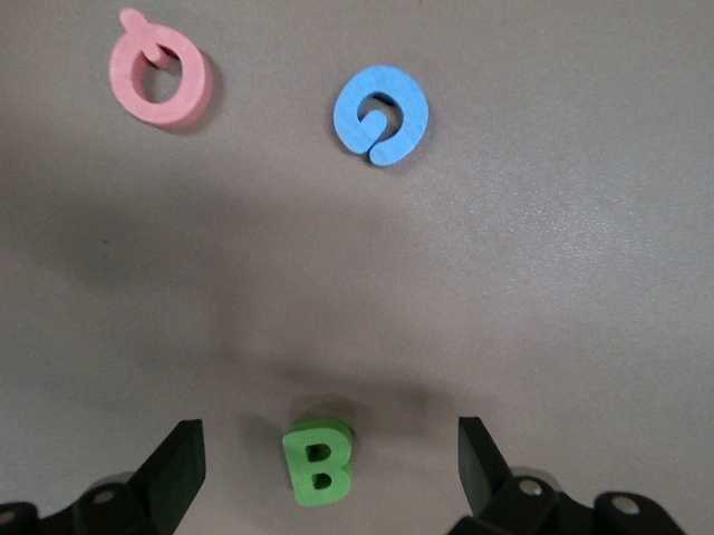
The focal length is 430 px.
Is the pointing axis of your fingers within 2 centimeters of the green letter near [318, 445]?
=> Yes.
